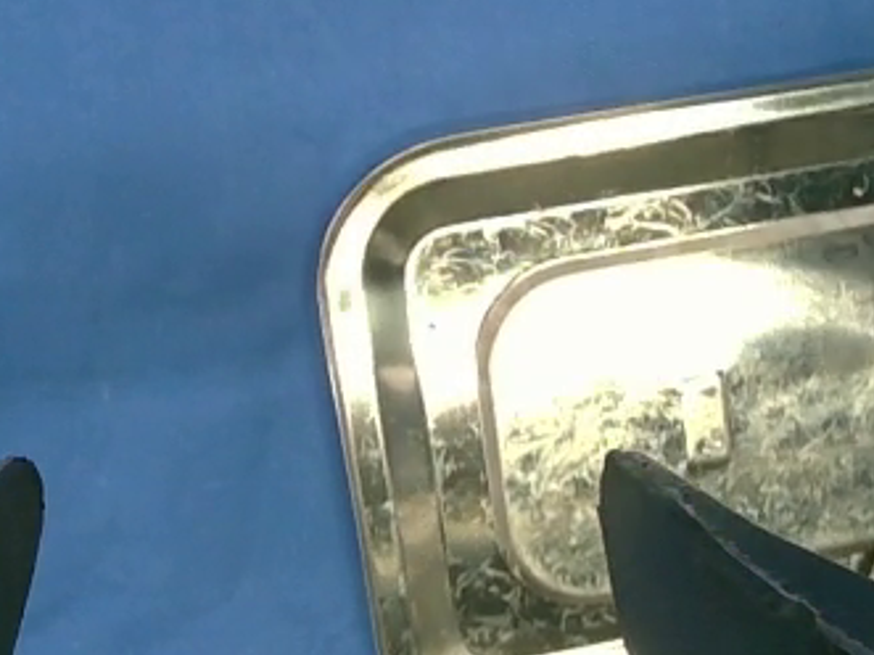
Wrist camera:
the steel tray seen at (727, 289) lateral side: Right.
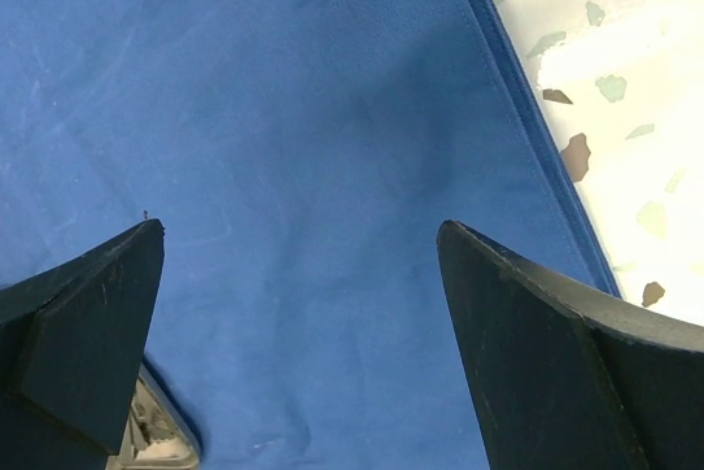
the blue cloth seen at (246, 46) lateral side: Left.
